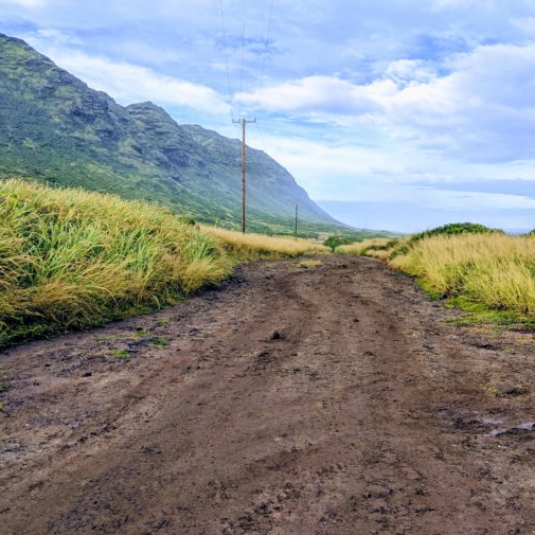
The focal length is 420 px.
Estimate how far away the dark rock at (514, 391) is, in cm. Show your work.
Endpoints: (496, 390), (528, 390)
True span ~ 29.9 cm
Apparent span = 528 - 496 = 32 px
Depth = focal length * true span / apparent span = 420 * 29.9 / 32 = 392.4 cm
